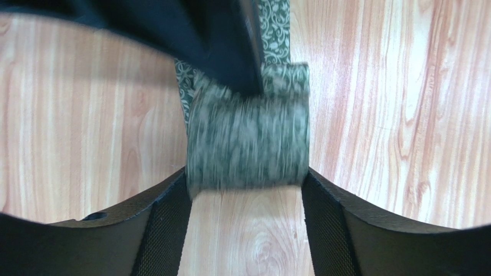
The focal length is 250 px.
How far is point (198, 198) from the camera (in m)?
0.176
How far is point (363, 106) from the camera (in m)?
0.172
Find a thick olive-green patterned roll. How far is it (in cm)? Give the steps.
Pixel: (247, 133)
Edge pixels: (187, 133), (308, 128)
Apparent size = sqrt((308 - 187)^2 + (133 - 128)^2) = 121 px
Physical size ≈ 5.9 cm
Distance from the camera = focal length * physical size / apparent size = 250 * 5.9 / 121 = 12.2 cm
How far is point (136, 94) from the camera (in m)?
0.170
